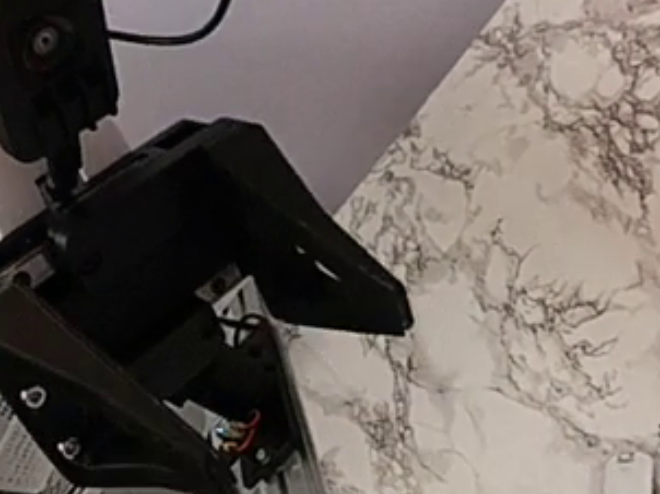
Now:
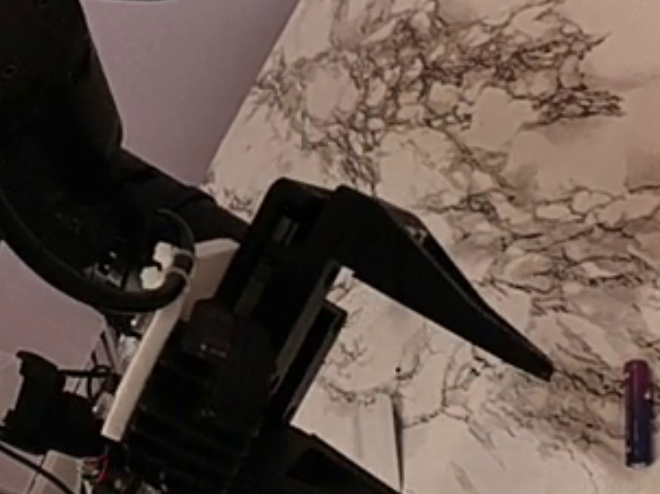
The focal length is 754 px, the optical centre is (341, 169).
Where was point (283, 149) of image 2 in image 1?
[516, 121]
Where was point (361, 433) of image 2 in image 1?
[605, 490]
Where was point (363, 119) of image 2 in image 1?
[631, 112]
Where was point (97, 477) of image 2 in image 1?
[240, 444]
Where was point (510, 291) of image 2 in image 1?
out of view
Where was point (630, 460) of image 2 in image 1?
out of view
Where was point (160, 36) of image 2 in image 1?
out of view
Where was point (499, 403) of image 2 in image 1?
out of view
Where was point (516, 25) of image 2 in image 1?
out of view
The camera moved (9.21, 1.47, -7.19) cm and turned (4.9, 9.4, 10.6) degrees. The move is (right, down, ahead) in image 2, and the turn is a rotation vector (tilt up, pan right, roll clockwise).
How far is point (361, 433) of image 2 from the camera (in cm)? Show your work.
Match in image 1: (605, 490)
Lens distortion: too large to triangulate
Estimated depth ≈ 41.3 cm
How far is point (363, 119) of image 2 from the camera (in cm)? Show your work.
Match in image 1: (631, 112)
Lens distortion: too large to triangulate
Estimated depth ≈ 58.7 cm
